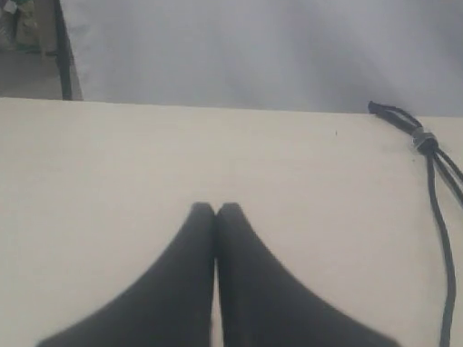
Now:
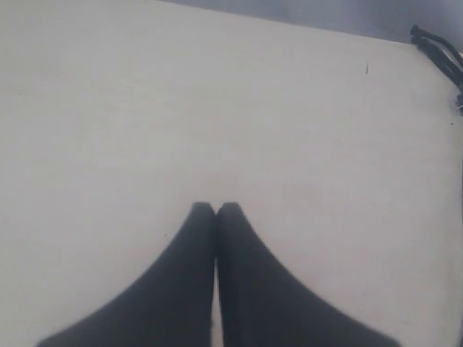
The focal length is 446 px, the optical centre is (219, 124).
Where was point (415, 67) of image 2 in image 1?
[375, 128]
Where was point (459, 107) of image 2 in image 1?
[416, 148]
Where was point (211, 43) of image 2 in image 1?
[200, 127]
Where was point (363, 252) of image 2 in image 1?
[352, 251]
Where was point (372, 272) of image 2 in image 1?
[362, 263]
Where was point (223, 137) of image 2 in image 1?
[220, 186]
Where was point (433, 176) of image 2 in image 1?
[403, 195]
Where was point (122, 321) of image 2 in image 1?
on the gripper
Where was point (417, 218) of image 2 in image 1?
[394, 224]
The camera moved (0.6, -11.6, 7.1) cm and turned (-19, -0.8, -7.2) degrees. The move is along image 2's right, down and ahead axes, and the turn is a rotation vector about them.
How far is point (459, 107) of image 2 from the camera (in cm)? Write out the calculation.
Match in image 1: (416, 148)
Lens distortion: small
Without the rotation = (416, 148) rotated by (19, 0.8, 7.2) degrees = (434, 23)
Disparity in y = 23 − 107 = -84 px
Pixels from centre = 23 − 124 = -101 px
Depth = (focal length × move down − pixels from centre × move ahead) / disparity = (446 × (-11.6) − (-101) × 7.1) / (-84) = (-5173.6 − (-717.1)) / (-84) = -4456.5 / (-84) = 53.1 cm
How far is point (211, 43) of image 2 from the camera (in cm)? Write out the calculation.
Match in image 1: (200, 127)
Lens distortion: small
Without the rotation = (200, 127) rotated by (19, 0.8, 7.2) degrees = (215, -28)
Disparity in y = -28 − 43 = -71 px
Pixels from centre = -28 − 124 = -152 px
Depth = (focal length × move down − pixels from centre × move ahead) / disparity = (446 × (-11.6) − (-152) × 7.1) / (-71) = (-5173.6 − (-1079.2)) / (-71) = -4094.4 / (-71) = 57.7 cm
